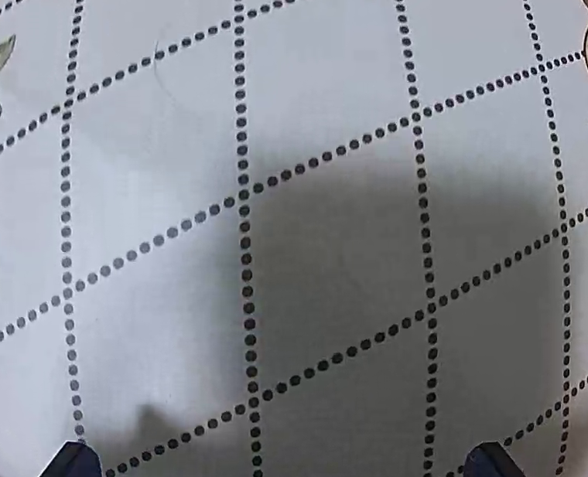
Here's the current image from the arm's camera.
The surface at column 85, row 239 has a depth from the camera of 15.8cm.
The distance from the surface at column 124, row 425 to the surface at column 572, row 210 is 19.7cm.
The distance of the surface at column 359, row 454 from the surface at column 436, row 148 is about 11.8cm.
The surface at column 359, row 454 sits 16.0cm from the camera.
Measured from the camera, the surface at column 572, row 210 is 17.9cm away.
